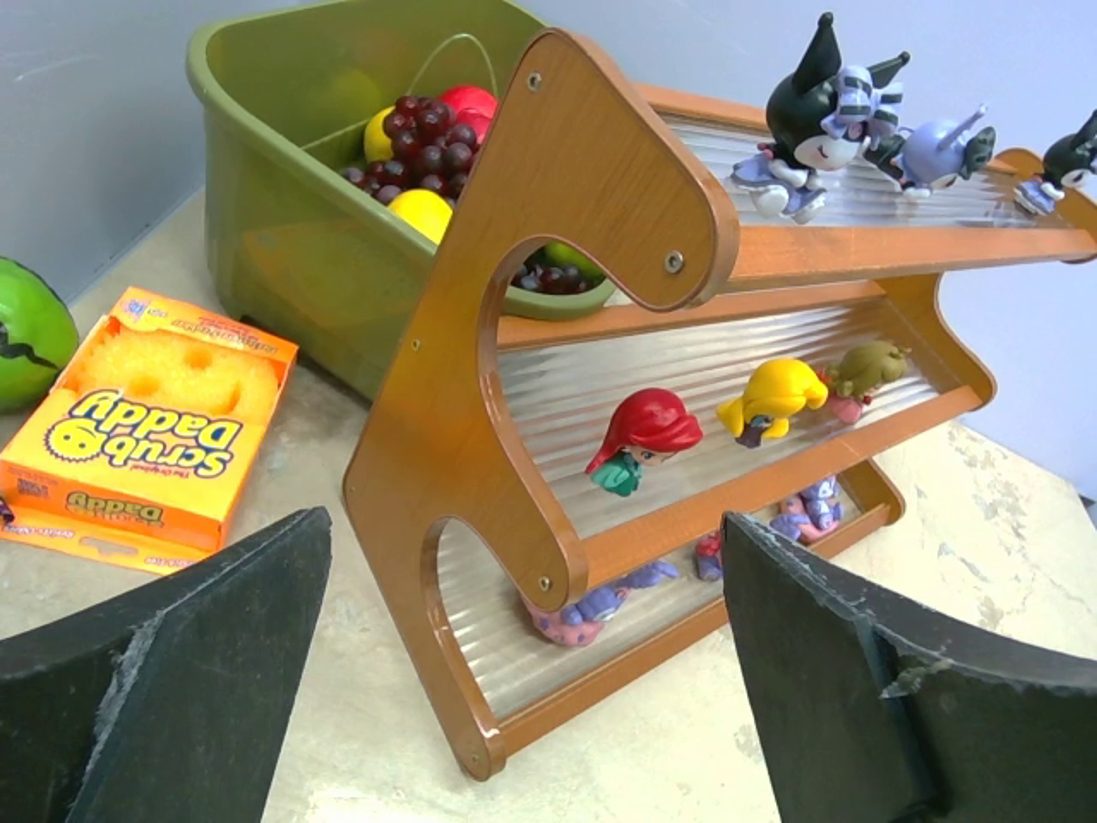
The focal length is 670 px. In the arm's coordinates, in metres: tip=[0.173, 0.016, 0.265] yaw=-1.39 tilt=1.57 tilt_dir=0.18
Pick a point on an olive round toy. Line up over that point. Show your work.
Olive round toy: pixel (40, 338)
Spot straight below the gripper: (315, 785)
Gap right in the image ≈ -0.186 m
Gap up in the image ≈ 0.169 m
Image right, in the arm's axes = (cos(yaw), sin(yaw)) = (cos(-1.39), sin(-1.39)) = (0.180, -0.984)
Image up, in the arm's axes = (-sin(yaw), cos(yaw)) = (0.984, 0.180)
Move = gap right × image right + gap up × image up = -0.186 × (0.180, -0.984) + 0.169 × (0.984, 0.180) = (0.133, 0.213) m
Goal = tip + move = (0.173, 0.016) + (0.133, 0.213) = (0.306, 0.229) m
Length of the move = √(0.133² + 0.213²) = 0.251 m
Lined up to begin with (within 0.02 m)? 0.251 ≥ 0.02, so no
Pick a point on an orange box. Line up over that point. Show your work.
Orange box: pixel (115, 479)
Spot straight below the gripper: (315, 785)
Gap right in the image ≈ -0.131 m
Gap up in the image ≈ 0.113 m
Image right, in the arm's axes = (cos(yaw), sin(yaw)) = (cos(-1.39), sin(-1.39)) = (0.180, -0.984)
Image up, in the arm's axes = (-sin(yaw), cos(yaw)) = (0.984, 0.180)
Move = gap right × image right + gap up × image up = -0.131 × (0.180, -0.984) + 0.113 × (0.984, 0.180) = (0.088, 0.149) m
Goal = tip + move = (0.173, 0.016) + (0.088, 0.149) = (0.261, 0.165) m
Length of the move = √(0.088² + 0.149²) = 0.173 m
Lined up to begin with (within 0.02 m)? 0.173 ≥ 0.02, so no
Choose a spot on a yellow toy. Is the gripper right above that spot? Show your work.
Yellow toy: pixel (782, 386)
Spot straight below the gripper: (315, 785)
Gap right in the image ≈ 0.164 m
Gap up in the image ≈ 0.159 m
Image right, in the arm's axes = (cos(yaw), sin(yaw)) = (cos(-1.39), sin(-1.39)) = (0.180, -0.984)
Image up, in the arm's axes = (-sin(yaw), cos(yaw)) = (0.984, 0.180)
Move = gap right × image right + gap up × image up = 0.164 × (0.180, -0.984) + 0.159 × (0.984, 0.180) = (0.186, -0.133) m
Goal = tip + move = (0.173, 0.016) + (0.186, -0.133) = (0.359, -0.117) m
Length of the move = √(0.186² + (-0.133)²) = 0.229 m
Lined up (within 0.02 m)? 0.229 ≥ 0.02, so no
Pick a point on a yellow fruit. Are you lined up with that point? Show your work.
Yellow fruit: pixel (420, 206)
Spot straight below the gripper: (315, 785)
Gap right in the image ≈ -0.026 m, after correcting for the viewing angle (in raw pixels, the point is right of the landing spot)
Gap up in the image ≈ 0.312 m
Image right, in the arm's axes = (cos(yaw), sin(yaw)) = (cos(-1.39), sin(-1.39)) = (0.180, -0.984)
Image up, in the arm's axes = (-sin(yaw), cos(yaw)) = (0.984, 0.180)
Move = gap right × image right + gap up × image up = -0.026 × (0.180, -0.984) + 0.312 × (0.984, 0.180) = (0.302, 0.082) m
Goal = tip + move = (0.173, 0.016) + (0.302, 0.082) = (0.475, 0.098) m
Length of the move = √(0.302² + 0.082²) = 0.313 m
Lined up (within 0.02 m)? 0.313 ≥ 0.02, so no
